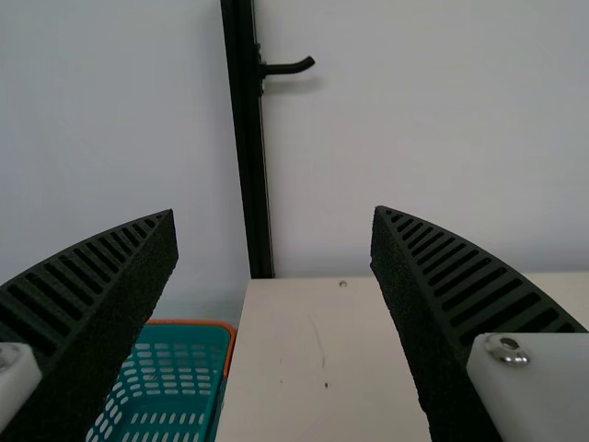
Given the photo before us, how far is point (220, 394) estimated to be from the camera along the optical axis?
0.487 m

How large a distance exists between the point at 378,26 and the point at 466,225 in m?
0.372

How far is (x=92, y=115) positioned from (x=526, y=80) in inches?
26.62

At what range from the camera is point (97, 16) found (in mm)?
507

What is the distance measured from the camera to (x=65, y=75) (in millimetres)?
543

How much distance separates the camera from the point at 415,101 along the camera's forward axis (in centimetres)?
55.4

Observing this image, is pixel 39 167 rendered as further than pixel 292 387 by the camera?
Yes

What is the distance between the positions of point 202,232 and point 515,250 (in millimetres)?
587

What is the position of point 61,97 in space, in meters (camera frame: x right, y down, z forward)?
(-0.366, -0.185, 0.558)

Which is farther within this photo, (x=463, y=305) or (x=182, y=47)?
(x=182, y=47)

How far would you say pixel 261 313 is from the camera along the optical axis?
22.58 inches

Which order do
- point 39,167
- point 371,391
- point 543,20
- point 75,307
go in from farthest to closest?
point 39,167 > point 543,20 > point 371,391 > point 75,307

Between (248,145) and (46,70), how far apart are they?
0.326 metres

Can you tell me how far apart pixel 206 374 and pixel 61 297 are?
64.7 centimetres

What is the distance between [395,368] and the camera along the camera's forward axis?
0.472m

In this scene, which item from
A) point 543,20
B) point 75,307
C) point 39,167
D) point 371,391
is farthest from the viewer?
point 39,167

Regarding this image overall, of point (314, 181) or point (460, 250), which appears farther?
point (314, 181)

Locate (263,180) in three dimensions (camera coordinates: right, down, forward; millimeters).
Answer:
(-49, -55, 576)

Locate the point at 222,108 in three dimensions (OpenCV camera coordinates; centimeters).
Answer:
(-11.4, -16.8, 56.4)

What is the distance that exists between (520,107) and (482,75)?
8.3 cm

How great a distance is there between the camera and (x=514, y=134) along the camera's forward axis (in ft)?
1.882

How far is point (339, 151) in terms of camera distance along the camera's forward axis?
0.593 m

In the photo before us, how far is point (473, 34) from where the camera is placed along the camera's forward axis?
50.8 cm
